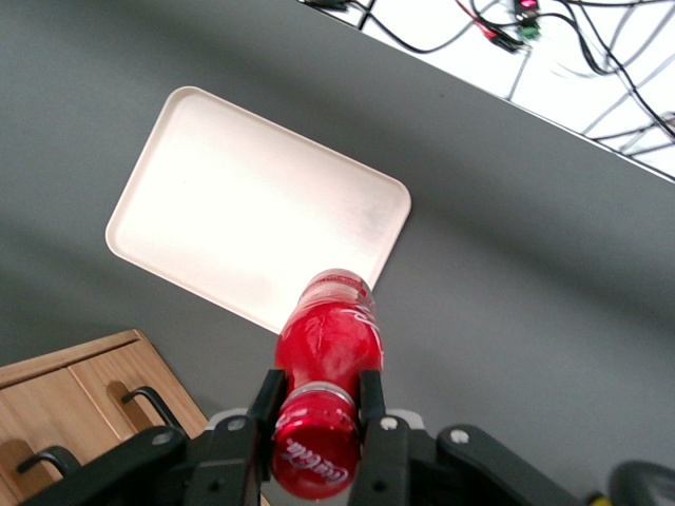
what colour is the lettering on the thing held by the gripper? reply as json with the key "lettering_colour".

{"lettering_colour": "white"}

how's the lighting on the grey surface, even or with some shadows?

soft, with some shadows

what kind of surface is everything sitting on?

it's a plain, smooth grey surface.

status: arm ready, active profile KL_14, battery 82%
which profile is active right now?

the active profile is KL_14.

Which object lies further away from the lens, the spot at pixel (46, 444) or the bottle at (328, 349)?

The spot at pixel (46, 444).

